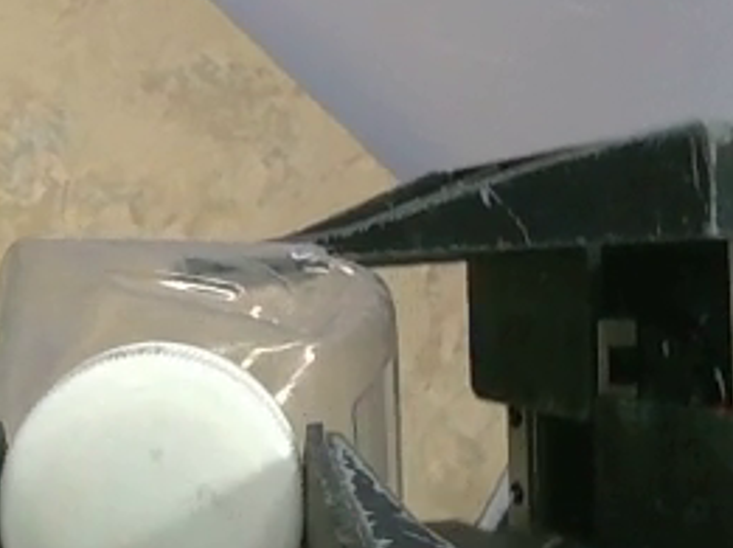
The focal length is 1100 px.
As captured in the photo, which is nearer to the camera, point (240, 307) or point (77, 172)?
point (240, 307)

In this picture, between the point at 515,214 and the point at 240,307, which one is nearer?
the point at 240,307

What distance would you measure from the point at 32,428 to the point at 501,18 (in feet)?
2.105

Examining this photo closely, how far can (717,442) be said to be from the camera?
21.7 centimetres

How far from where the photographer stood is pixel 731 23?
2.235ft

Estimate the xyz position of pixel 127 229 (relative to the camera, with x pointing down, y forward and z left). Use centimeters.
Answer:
(-2.6, 62.0, 13.8)

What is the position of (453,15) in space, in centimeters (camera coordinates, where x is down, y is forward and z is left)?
(-17.2, 74.4, -5.6)

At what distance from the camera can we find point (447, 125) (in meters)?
0.786

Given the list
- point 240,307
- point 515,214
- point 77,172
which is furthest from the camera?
point 77,172

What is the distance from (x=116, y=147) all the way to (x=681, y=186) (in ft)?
1.623

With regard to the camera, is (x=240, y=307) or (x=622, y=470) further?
(x=622, y=470)

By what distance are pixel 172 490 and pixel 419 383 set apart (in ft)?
1.861

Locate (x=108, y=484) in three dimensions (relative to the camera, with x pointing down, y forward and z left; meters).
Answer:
(0.026, 0.132, 0.032)

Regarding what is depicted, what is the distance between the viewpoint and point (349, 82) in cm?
79.9

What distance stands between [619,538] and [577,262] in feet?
0.196

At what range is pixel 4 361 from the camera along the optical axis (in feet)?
0.603

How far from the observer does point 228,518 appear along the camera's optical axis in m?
0.134

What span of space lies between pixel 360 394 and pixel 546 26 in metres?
0.565

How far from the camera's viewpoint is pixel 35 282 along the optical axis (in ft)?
0.629

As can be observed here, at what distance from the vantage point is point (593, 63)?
72.6cm

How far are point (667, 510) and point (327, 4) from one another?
60.3cm

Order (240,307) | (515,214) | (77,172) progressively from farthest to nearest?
(77,172), (515,214), (240,307)

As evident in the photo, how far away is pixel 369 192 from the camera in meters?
0.771
